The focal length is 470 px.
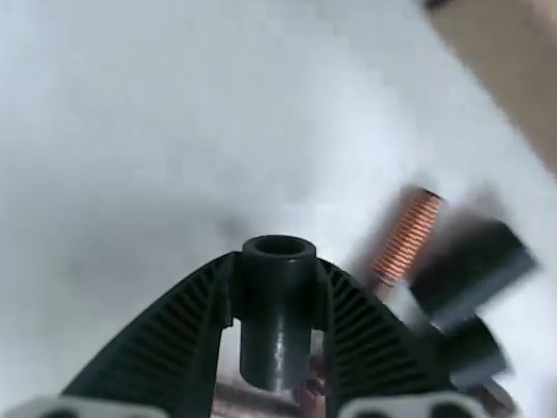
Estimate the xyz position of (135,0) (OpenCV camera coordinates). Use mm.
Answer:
(-41, -60, 136)

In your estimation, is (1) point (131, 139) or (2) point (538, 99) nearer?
(2) point (538, 99)

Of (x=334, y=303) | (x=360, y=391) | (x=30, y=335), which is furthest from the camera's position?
(x=30, y=335)

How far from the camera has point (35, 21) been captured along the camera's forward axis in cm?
13.8

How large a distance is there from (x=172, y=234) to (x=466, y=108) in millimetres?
97

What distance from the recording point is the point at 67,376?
0.160m

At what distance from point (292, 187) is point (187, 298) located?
4.9 cm

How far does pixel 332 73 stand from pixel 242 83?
0.087ft

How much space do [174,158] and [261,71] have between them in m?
0.037

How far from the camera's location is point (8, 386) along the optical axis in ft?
0.529

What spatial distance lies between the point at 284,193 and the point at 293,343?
45 mm

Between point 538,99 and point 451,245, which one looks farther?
point 451,245

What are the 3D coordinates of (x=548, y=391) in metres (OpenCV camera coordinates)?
(0.089, 0.060, 0.155)

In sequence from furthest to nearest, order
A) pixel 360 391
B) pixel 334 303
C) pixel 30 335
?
pixel 30 335 → pixel 334 303 → pixel 360 391

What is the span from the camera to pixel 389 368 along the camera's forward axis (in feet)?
0.295

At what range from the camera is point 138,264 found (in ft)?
0.496

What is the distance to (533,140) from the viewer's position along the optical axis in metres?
0.134

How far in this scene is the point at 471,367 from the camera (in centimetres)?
13.8

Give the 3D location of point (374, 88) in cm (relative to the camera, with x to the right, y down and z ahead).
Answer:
(2.8, -3.6, 13.8)

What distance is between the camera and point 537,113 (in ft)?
0.390

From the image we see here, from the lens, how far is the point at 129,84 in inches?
5.53

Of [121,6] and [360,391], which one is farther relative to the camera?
[121,6]

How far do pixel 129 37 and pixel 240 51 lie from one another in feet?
0.106
